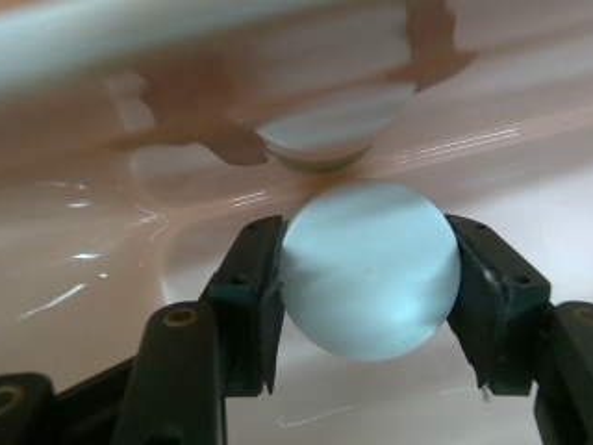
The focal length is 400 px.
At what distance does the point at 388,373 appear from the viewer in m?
0.143

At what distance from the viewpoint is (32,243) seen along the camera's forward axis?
0.483 ft

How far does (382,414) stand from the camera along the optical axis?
0.476 ft

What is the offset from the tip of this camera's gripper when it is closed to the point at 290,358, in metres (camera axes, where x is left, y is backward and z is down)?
(0.020, -0.033, 0.042)

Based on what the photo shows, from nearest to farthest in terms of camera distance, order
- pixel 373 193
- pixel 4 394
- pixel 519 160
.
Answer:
pixel 4 394 → pixel 373 193 → pixel 519 160

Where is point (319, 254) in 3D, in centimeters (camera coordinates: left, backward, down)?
(-0.5, -8.8, 0.7)

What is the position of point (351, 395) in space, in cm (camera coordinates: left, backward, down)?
(-2.0, -14.5, 6.3)

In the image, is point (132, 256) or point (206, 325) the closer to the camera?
point (206, 325)

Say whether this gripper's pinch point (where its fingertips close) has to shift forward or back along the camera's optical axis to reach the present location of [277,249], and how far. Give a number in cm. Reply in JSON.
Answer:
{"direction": "back", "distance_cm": 1.9}

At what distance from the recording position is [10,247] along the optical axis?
14.7cm

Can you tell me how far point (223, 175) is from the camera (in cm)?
14.0

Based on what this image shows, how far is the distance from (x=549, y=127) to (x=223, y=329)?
0.126m

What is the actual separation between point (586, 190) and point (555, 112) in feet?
0.096

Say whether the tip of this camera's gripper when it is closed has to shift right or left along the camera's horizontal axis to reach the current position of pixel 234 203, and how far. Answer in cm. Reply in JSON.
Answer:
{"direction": "left", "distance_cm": 3.9}

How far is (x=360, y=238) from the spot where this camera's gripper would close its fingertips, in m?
0.026

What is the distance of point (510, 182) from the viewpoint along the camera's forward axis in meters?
0.134

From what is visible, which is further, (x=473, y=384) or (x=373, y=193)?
(x=473, y=384)

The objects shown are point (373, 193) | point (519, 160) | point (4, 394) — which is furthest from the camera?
point (519, 160)

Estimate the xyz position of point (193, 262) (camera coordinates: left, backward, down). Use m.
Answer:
(0.036, -0.145, 0.014)

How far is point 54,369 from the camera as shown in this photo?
0.152m

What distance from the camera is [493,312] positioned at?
7.3cm

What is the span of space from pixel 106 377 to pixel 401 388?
0.108m

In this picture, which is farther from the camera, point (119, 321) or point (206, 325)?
point (119, 321)

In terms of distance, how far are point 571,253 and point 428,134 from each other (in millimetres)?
66

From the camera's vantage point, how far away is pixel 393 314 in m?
0.087

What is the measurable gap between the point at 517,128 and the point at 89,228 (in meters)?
0.153

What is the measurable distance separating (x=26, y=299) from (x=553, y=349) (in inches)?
6.49
